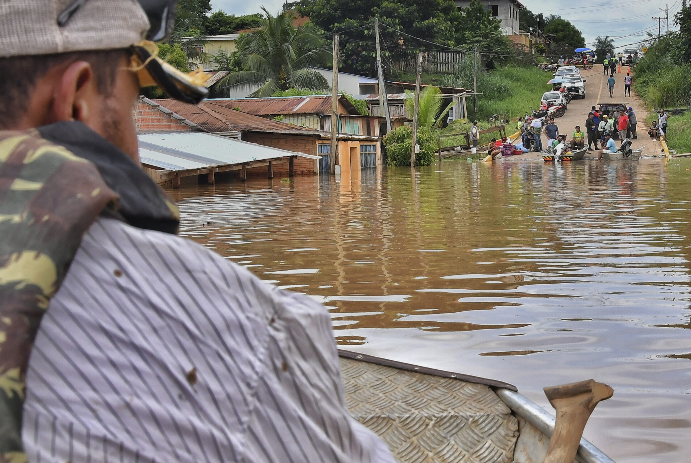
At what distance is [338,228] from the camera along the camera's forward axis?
37.0 ft

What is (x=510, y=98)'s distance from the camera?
50141 mm

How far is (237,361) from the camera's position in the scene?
103 cm

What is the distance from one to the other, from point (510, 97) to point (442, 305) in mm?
46082

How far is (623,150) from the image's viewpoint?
95.4 feet

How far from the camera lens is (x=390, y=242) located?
9.69 metres

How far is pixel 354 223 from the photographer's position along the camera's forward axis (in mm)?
11786

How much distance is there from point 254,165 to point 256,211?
33.0 feet

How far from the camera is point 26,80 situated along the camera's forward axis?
3.72 ft

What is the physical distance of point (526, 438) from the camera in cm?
317

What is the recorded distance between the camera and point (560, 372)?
4550mm

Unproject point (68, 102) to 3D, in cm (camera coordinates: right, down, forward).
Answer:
(-39, -18, 115)

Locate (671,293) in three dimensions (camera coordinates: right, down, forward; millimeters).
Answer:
(2580, 487, 6363)

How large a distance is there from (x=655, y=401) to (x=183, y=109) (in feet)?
89.5

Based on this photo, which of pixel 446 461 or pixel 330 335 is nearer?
pixel 330 335

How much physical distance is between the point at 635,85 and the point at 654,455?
184ft

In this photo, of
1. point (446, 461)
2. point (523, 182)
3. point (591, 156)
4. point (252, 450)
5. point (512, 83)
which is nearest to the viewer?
point (252, 450)

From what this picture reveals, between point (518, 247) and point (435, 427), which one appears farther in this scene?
point (518, 247)

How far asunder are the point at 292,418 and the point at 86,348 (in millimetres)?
275

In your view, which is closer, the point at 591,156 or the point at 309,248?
the point at 309,248

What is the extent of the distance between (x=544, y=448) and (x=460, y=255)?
5.68 metres

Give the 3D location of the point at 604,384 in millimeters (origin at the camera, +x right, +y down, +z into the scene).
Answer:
(810, 479, 2534)

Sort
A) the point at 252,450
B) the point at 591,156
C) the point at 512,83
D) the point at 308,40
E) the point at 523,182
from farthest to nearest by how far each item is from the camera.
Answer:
the point at 512,83, the point at 308,40, the point at 591,156, the point at 523,182, the point at 252,450
